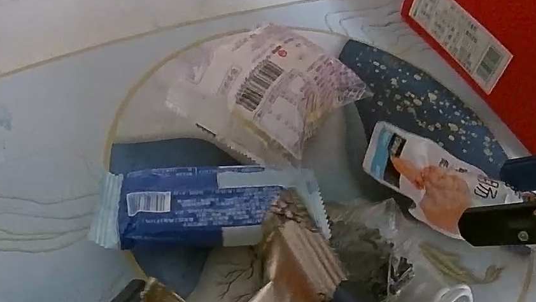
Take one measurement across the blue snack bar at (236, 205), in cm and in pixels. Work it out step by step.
Actual span ≈ 10.2 cm
Edge pixels: (97, 209), (323, 204)
Span in the image = √((323 - 97)² + (209 - 204)²) = 226 px
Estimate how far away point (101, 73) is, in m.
0.275
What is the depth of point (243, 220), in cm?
19.3
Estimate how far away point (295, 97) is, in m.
0.223
